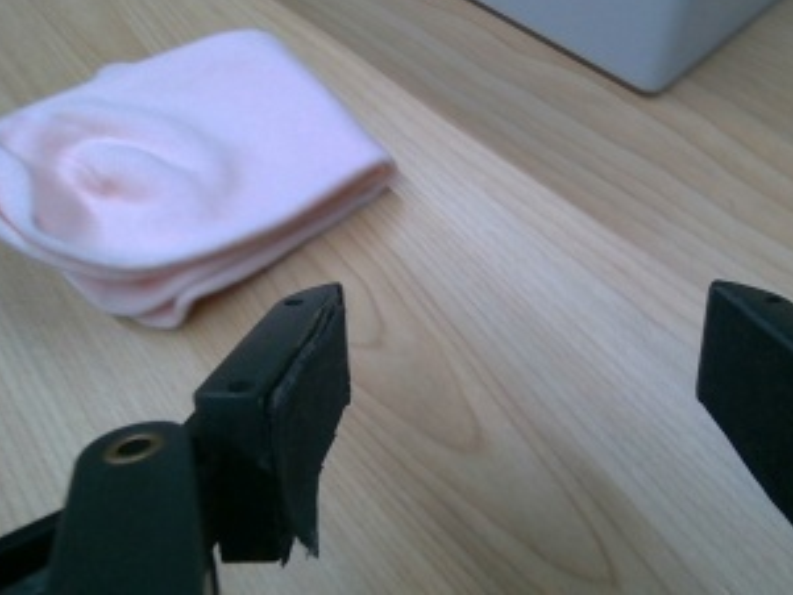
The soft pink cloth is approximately 0.092 m in width.
